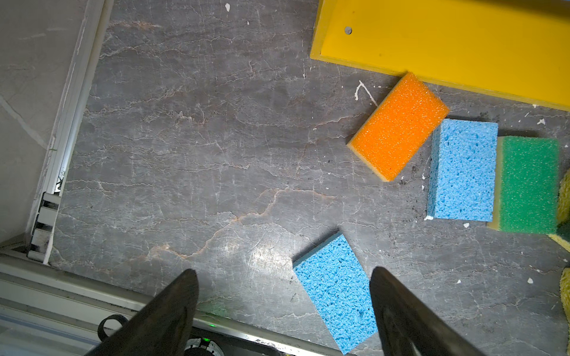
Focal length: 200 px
Suppose the right side of the image were blacked out. Would the orange scrub-topped sponge at (410, 113) be hidden?
A: yes
B: no
Answer: A
If the gripper visits the orange scrub-topped sponge at (410, 113) and then comes home, is the homeward part of the trip rightward as seen from the wrist camera?
A: yes
B: no
Answer: B
